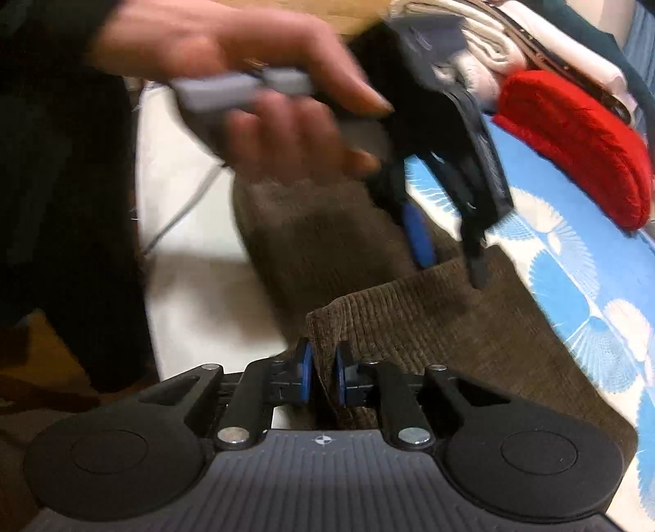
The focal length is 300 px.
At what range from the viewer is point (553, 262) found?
401 mm

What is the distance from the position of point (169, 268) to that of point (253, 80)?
0.770 feet

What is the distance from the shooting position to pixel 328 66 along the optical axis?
0.131 meters

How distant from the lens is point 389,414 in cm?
6.6

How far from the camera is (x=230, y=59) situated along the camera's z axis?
0.131 metres

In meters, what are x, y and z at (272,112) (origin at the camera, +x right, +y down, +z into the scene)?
(-0.027, -0.083, 0.141)

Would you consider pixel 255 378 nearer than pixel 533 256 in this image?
Yes

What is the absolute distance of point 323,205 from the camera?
0.344 meters

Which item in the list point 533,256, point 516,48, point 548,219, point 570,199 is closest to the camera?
point 533,256

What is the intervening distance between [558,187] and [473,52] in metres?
0.564

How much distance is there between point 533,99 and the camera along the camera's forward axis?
2.101 ft

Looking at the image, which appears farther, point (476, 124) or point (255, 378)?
point (476, 124)

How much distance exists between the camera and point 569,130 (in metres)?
0.588

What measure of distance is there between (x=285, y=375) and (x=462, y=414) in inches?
2.19

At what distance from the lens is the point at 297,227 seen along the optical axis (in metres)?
0.320

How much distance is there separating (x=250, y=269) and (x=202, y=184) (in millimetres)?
176

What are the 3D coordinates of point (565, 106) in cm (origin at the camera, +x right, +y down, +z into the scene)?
(66.2, -46.7, 55.7)
